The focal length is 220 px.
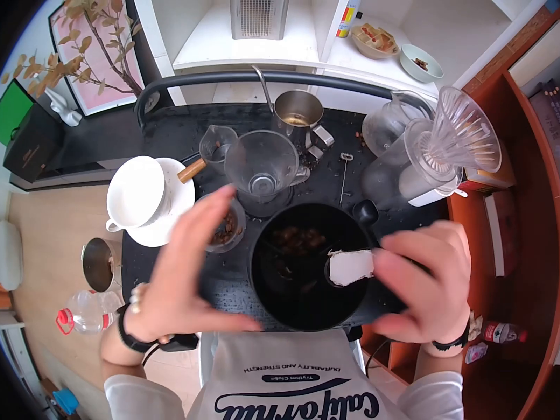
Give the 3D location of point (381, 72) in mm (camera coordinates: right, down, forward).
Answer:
(234, -335, 401)

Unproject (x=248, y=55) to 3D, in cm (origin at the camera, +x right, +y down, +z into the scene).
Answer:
(-7.8, -33.7, 38.3)

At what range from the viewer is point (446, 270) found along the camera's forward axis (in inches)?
3.34

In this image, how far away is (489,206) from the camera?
0.433 metres

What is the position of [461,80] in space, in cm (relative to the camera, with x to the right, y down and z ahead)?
(42.9, -32.1, 31.1)

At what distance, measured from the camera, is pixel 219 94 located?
2.529ft

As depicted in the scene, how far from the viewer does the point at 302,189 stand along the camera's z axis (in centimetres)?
33.8

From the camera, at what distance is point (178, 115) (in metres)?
0.363

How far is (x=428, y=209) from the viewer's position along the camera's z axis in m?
0.374

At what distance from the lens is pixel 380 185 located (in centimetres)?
33.8

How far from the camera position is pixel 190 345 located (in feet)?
0.653

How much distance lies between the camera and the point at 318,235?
0.625 feet
